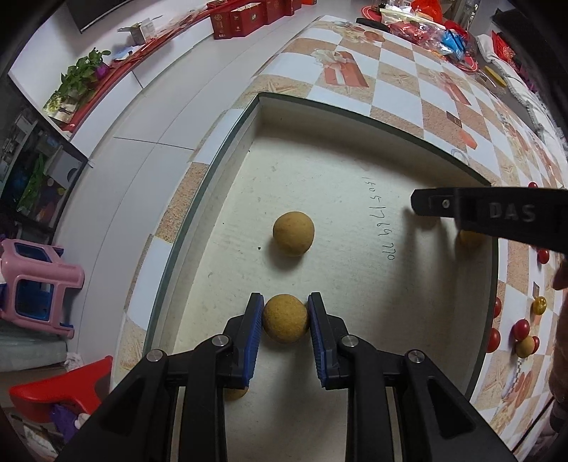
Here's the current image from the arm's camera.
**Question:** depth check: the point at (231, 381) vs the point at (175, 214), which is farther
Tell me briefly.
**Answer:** The point at (175, 214).

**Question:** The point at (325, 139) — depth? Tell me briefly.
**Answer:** Roughly 0.16 metres from the viewpoint.

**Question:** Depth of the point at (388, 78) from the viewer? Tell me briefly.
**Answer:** Maybe 0.20 metres.

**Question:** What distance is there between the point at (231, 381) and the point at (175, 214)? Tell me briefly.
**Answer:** It's about 0.12 metres.

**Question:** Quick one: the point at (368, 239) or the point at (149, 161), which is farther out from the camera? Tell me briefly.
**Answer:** That's the point at (149, 161).

